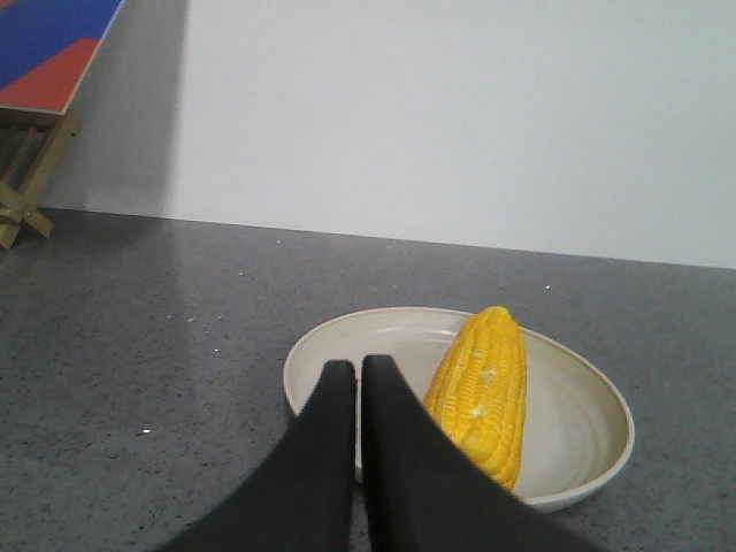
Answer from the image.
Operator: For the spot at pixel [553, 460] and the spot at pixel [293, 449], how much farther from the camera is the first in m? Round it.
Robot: 0.24
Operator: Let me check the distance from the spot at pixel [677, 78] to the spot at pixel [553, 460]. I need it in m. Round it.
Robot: 0.51
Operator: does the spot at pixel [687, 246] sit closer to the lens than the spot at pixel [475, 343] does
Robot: No
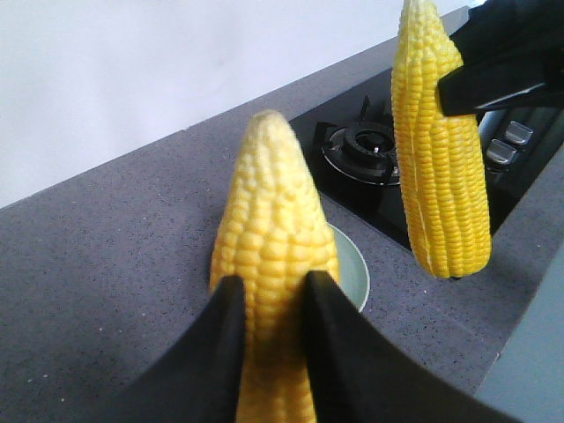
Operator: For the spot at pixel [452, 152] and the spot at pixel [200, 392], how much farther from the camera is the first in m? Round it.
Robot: 0.20
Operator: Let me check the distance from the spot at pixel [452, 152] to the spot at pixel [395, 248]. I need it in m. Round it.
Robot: 0.36
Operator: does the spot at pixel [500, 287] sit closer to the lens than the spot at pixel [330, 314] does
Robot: No
